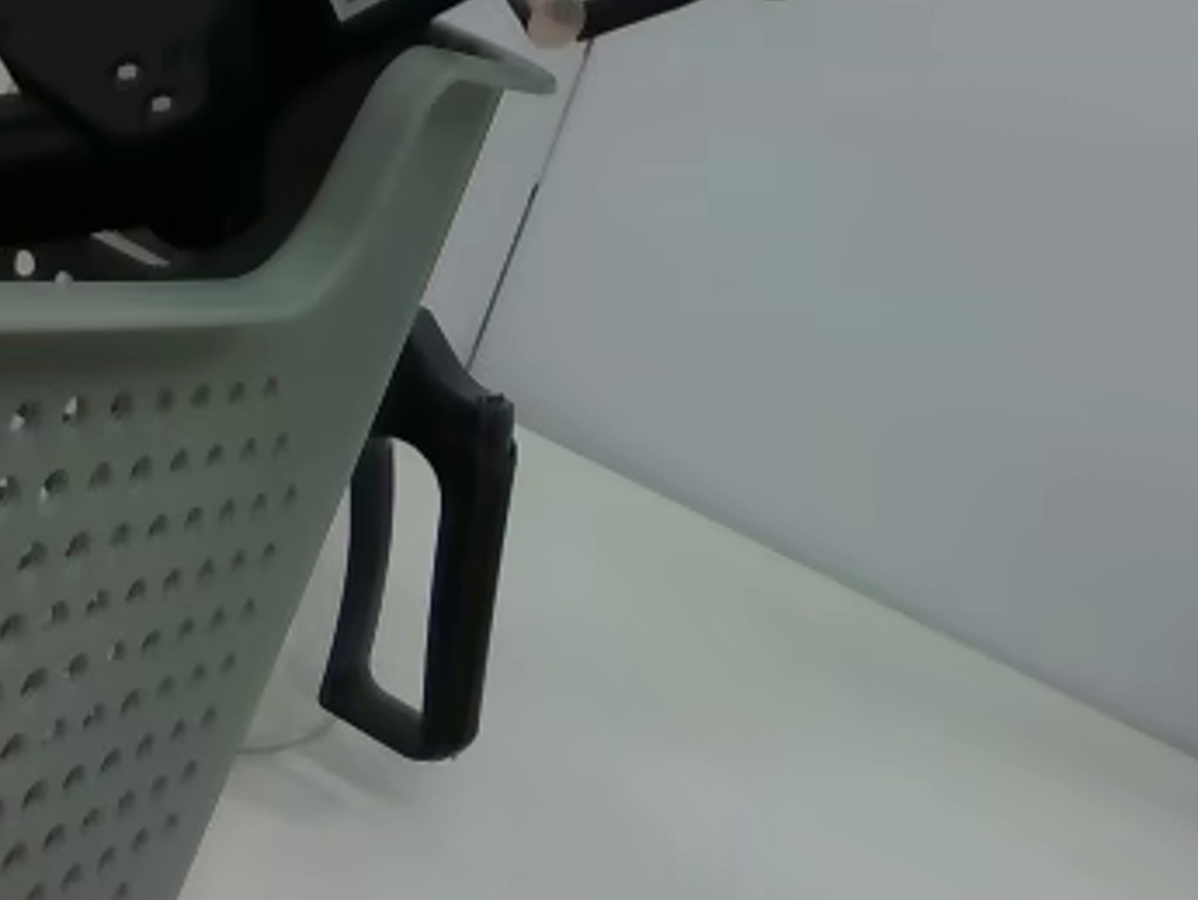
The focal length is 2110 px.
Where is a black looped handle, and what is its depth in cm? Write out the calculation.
Position in the image: (439, 411)
Opposite edges: (394, 749), (452, 354)
Size in pixels = sqrt((452 - 394)^2 + (749 - 354)^2) = 399 px
Actual size: about 10.0 cm
Distance from the camera = focal length * actual size / size in pixels = 2110 * 10.0 / 399 = 52.9 cm
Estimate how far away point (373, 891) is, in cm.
49.5
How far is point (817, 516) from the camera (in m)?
0.956
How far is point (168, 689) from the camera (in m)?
0.330
